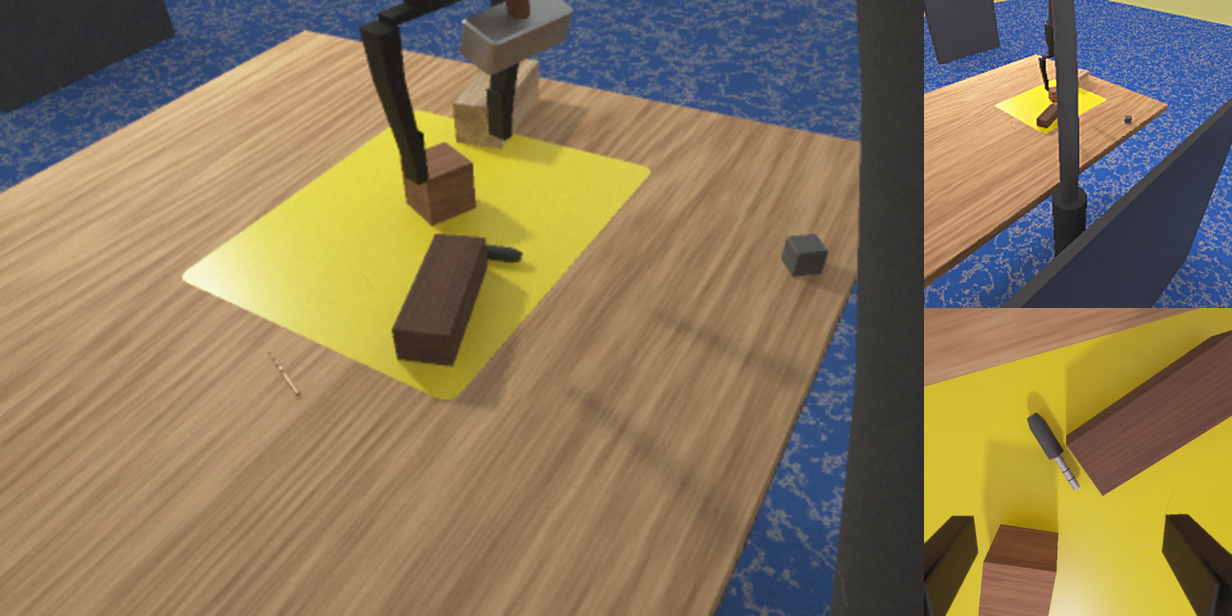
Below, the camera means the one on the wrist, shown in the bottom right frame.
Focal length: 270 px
[request] Does the block located at [1168, 411] appear on the left or right relative to the tool tip?
[reply] right
[request] Does the plug appear on the left or right relative to the tool tip?
[reply] left
[request] Does the cube located at [1019, 572] appear on the left or right relative to the tool tip?
[reply] left
[request] From the tips of the fingers, how far forward along the approach axis is the plug? Give it in inches. Digits only.
[reply] 3.3
[request] What is the projected distance from the fingertips to the cube located at [1019, 572] along the approach direction? Give it in inches. Digits only.
[reply] 1.9
[request] in gripper-cam coordinates, is the block located at [1168, 411] an up move or a down move?
[reply] up
